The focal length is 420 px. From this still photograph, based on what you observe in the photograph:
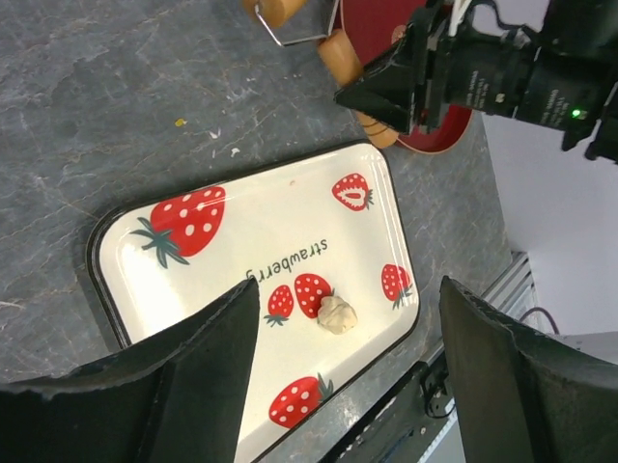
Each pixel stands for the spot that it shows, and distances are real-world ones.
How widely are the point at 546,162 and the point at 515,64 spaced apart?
514 mm

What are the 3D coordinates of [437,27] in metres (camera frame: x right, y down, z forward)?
(0.089, -0.140, 0.279)

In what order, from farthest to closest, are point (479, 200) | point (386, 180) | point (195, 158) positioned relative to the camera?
point (479, 200) → point (386, 180) → point (195, 158)

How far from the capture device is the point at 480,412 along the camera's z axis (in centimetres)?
9.6

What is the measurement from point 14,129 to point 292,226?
0.242 meters

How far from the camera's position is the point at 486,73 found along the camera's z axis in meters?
0.291

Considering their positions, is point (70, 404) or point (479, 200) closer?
point (70, 404)

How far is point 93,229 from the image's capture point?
335 mm

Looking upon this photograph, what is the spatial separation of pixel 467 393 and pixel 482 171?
2.237 feet

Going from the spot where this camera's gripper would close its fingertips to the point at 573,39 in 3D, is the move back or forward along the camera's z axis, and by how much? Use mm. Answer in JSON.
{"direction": "forward", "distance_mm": 98}

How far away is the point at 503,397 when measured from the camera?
0.080 metres

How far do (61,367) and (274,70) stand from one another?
0.329 meters

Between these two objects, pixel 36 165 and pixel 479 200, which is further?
pixel 479 200

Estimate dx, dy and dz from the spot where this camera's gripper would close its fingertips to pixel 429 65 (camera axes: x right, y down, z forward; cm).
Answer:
(7.4, -14.2, 15.3)

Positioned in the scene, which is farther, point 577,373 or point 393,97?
point 393,97

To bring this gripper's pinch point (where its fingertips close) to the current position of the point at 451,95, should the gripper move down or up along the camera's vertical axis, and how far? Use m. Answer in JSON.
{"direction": "up", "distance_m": 0.124}

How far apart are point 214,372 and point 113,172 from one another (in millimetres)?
295

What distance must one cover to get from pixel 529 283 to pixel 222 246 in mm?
690

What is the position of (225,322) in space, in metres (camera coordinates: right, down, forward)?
(-0.021, 0.023, 0.108)

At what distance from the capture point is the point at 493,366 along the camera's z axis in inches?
3.39

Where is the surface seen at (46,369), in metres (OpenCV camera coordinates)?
(-0.187, 0.100, 0.320)

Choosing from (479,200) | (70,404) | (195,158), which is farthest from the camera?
(479,200)

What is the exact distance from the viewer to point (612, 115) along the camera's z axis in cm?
25.2

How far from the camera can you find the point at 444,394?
601mm

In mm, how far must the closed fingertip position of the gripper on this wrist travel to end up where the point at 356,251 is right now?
366

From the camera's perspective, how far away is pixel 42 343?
32.0 cm

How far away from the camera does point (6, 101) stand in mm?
311
